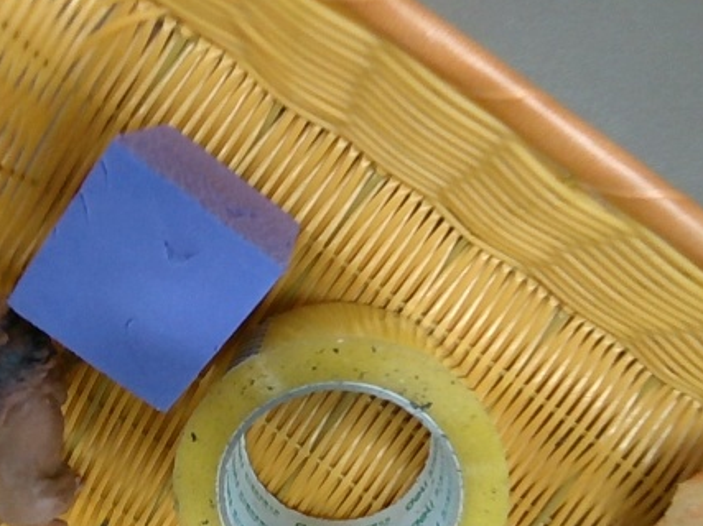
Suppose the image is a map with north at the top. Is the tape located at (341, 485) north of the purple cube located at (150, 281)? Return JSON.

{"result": "no"}

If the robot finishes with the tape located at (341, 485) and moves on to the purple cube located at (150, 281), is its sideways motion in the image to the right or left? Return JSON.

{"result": "left"}

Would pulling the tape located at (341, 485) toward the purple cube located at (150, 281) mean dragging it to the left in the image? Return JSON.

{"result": "yes"}

